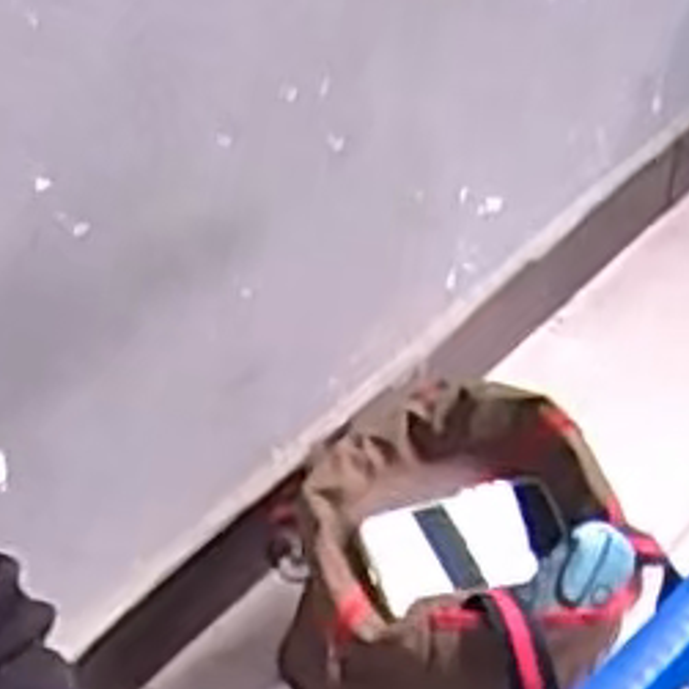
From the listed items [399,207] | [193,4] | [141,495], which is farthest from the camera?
[399,207]

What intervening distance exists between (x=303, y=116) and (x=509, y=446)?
0.879 feet

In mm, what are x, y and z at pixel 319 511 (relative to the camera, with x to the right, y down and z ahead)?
(-16, 104, 1016)

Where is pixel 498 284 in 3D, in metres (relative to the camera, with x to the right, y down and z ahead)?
(0.122, -0.048, 1.306)

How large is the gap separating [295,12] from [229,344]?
21.6cm

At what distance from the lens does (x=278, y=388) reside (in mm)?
1093

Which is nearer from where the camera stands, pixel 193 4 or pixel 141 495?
pixel 193 4

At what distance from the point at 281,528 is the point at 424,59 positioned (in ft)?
1.084

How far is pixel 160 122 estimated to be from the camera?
0.867 m

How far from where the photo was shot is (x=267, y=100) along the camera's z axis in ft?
3.113

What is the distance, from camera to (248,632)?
111.5cm

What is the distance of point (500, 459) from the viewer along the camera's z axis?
1.096 metres

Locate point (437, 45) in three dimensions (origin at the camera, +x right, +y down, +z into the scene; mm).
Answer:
(62, -200, 1092)

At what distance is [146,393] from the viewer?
0.976 metres

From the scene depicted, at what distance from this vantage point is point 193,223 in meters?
0.938

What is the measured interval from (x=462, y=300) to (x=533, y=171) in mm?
119

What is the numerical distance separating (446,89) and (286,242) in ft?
0.578

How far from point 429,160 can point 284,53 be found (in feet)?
0.747

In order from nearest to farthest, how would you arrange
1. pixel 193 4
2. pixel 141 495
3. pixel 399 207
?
pixel 193 4 < pixel 141 495 < pixel 399 207

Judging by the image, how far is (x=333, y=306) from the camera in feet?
3.641

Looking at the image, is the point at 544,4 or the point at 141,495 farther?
the point at 544,4

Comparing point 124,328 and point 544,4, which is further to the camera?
point 544,4

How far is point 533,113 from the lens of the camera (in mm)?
1245
